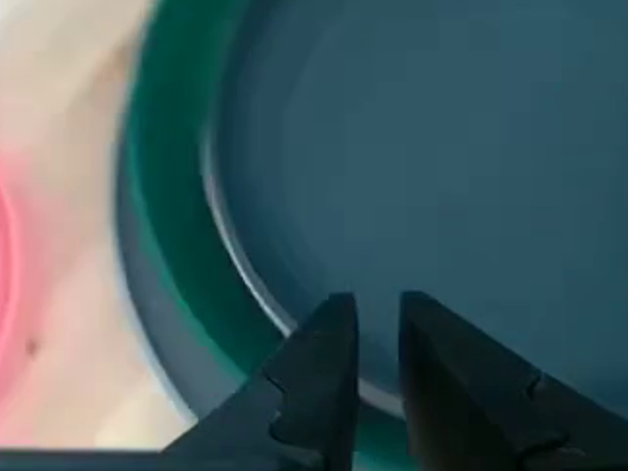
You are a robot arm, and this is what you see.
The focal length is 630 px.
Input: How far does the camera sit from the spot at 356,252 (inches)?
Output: about 8.3 inches
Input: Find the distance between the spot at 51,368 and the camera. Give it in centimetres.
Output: about 23.0 centimetres
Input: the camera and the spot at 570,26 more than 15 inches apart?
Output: no
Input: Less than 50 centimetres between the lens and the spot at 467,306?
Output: yes
